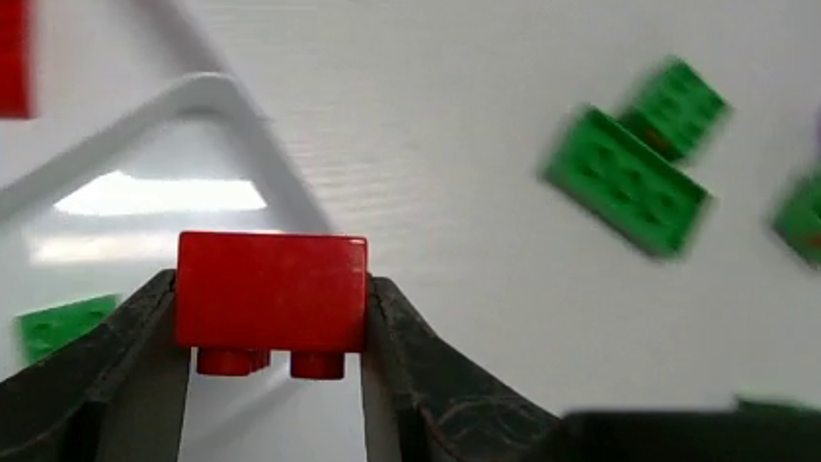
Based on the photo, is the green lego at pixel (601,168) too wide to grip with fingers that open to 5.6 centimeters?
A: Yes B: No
B
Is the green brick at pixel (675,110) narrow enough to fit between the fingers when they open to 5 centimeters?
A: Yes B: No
A
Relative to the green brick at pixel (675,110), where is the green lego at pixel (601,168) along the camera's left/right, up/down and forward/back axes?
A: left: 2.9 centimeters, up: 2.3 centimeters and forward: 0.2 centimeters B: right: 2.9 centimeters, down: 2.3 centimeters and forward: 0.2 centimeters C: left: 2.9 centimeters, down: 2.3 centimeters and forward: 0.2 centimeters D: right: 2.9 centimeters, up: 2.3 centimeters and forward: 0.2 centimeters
C
